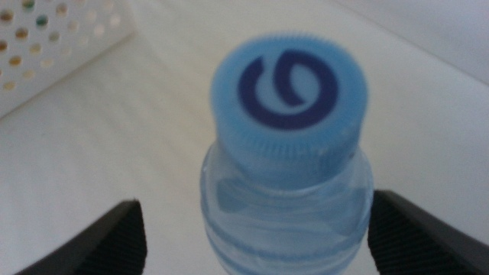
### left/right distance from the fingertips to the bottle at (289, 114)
About 25 mm to the right.

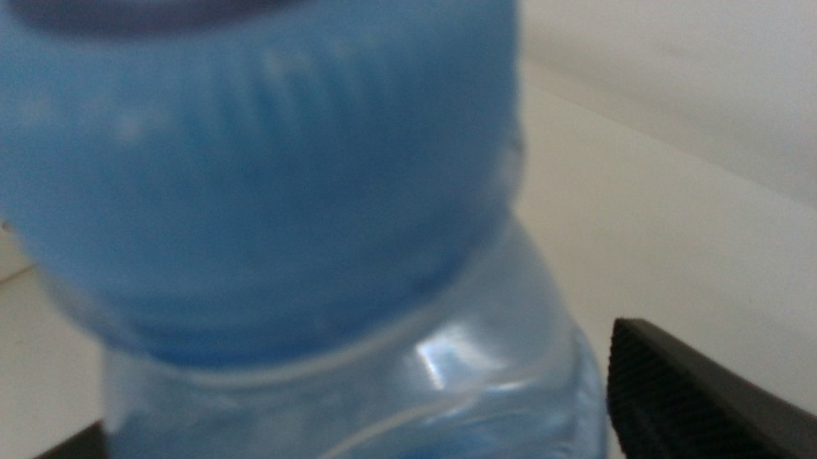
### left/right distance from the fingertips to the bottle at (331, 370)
About 31 mm to the left.

